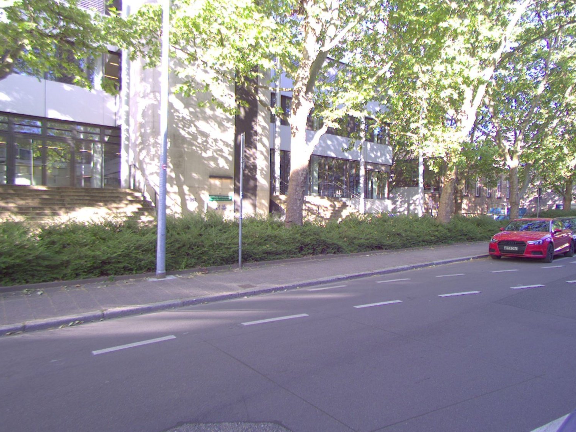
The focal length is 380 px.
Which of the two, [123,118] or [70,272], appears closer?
[70,272]

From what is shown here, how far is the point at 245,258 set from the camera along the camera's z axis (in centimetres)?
981

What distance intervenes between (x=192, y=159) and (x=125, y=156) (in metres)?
2.81

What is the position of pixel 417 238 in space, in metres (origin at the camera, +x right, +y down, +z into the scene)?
(5.01, 0.83, 14.67)

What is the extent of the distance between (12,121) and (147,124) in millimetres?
8084

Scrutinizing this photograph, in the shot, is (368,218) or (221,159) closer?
(368,218)

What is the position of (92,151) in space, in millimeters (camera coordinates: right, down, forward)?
(-10262, -3242, 19935)

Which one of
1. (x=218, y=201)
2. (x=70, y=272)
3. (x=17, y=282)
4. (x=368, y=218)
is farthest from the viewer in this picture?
(x=218, y=201)

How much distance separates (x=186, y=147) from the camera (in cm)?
1695

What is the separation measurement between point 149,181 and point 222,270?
7.59 metres

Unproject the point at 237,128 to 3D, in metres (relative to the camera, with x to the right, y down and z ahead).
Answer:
(-2.46, -4.17, 18.68)

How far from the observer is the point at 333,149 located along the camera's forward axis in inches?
1170

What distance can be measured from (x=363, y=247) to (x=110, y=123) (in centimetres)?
1458

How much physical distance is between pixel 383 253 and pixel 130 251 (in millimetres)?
7947

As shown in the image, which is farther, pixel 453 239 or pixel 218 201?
pixel 218 201

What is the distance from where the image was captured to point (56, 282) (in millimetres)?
6994

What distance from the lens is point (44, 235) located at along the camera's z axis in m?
8.05

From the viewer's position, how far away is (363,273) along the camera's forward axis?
30.8 ft

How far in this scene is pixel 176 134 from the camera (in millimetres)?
16674

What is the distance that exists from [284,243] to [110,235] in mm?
4396

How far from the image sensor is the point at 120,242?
8.39 m

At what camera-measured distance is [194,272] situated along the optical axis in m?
8.57

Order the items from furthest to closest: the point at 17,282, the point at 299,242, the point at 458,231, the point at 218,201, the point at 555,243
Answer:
the point at 218,201, the point at 458,231, the point at 555,243, the point at 299,242, the point at 17,282
